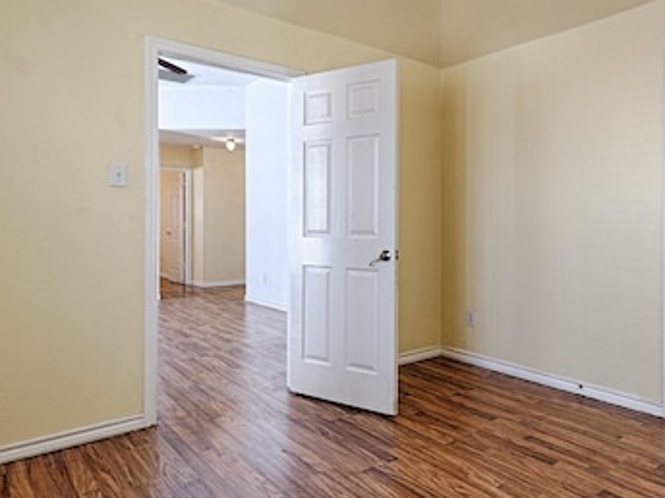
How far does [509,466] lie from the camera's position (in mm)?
2413

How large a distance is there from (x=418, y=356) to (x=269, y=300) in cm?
336

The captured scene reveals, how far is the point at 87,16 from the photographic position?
2.91 meters

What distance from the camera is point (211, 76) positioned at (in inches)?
271

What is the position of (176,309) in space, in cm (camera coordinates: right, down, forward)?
(-189, 75, 703)

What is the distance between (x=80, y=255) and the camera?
2986 mm

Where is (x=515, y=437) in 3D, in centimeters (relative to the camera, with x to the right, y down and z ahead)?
(102, 103, 272)

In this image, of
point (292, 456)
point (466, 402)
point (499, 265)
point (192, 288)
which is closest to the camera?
point (292, 456)

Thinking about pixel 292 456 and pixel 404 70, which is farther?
pixel 404 70

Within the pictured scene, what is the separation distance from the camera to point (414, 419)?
3055mm

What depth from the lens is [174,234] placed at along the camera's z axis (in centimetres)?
1014

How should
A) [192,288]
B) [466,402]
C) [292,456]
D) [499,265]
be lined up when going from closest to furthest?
[292,456] → [466,402] → [499,265] → [192,288]

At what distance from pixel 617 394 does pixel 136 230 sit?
3.09 m

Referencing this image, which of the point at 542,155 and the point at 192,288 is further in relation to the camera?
the point at 192,288

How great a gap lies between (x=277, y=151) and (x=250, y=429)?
4.65 metres

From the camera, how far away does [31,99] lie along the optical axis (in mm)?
2823

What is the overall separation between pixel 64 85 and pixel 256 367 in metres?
2.41

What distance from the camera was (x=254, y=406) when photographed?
343 cm

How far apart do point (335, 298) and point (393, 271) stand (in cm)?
50

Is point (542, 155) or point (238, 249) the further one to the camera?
point (238, 249)

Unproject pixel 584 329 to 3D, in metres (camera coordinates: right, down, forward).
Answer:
(1.72, 0.55, 3.25)

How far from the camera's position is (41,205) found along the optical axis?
288cm

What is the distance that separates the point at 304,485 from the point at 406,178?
2465 millimetres
